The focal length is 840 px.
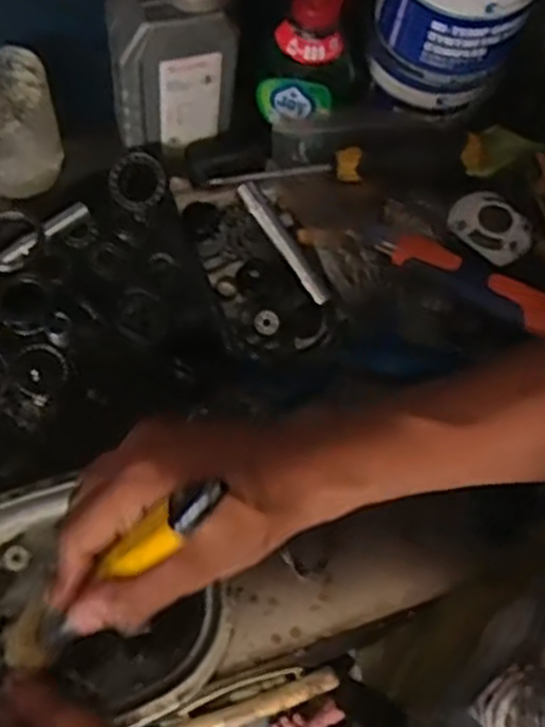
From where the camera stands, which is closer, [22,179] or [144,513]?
[144,513]

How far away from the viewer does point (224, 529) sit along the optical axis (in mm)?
381

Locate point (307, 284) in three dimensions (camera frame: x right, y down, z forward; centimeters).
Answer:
(2.5, -5.6, 60.7)

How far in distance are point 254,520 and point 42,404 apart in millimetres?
240

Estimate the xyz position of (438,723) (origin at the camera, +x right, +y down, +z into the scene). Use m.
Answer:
(0.080, 0.174, 0.407)

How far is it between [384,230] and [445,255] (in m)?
0.050

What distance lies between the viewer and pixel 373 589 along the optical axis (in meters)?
0.536

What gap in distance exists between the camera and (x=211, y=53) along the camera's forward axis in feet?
1.776

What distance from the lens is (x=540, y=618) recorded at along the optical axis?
39.4 centimetres

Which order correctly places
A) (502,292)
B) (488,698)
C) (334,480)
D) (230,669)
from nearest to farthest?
(488,698) → (334,480) → (230,669) → (502,292)

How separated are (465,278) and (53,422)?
29.9 centimetres

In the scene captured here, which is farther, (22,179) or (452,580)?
(22,179)

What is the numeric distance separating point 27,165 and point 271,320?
0.210 meters

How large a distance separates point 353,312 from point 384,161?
121 mm

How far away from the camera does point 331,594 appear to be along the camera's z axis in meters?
0.535

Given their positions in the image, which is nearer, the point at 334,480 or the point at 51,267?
the point at 334,480

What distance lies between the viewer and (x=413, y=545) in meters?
0.536

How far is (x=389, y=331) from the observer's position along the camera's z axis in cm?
60.4

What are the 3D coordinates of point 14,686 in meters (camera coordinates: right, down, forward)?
(-0.133, 0.166, 0.420)

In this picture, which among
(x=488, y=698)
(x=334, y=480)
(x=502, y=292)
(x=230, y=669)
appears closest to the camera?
(x=488, y=698)

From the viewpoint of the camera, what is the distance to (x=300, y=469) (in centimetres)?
39.9

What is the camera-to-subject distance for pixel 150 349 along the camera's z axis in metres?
0.582

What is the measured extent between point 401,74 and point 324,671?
0.427m
